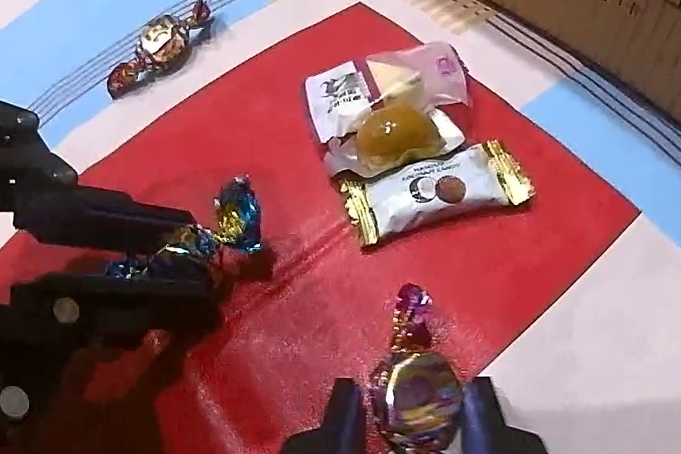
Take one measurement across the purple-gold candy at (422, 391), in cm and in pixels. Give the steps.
Real size ≈ 2.3 cm
Edges: (371, 409), (457, 379)
Size in pixels = √((457 - 371)² + (409 - 379)²) = 91 px
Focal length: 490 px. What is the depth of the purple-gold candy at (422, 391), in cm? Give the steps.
Distance = focal length × real size / size in pixels = 490 × 2.3 / 91 = 12.4 cm
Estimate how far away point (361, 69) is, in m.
0.17
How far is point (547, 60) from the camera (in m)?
0.19
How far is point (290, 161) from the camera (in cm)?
16.8
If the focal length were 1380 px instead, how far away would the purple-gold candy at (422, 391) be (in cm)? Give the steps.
Distance = focal length × real size / size in pixels = 1380 × 2.3 / 91 = 34.9 cm
